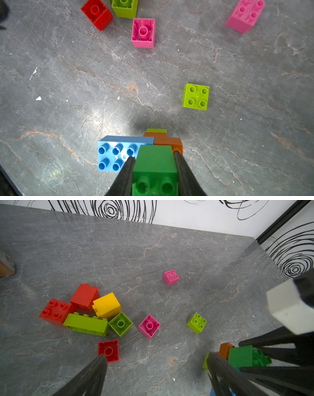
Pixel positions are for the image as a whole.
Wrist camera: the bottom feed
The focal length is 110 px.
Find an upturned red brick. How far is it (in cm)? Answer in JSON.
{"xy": [109, 350], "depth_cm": 18.5}
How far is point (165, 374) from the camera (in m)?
0.207
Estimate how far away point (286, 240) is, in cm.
53.3
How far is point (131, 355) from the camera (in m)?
0.206
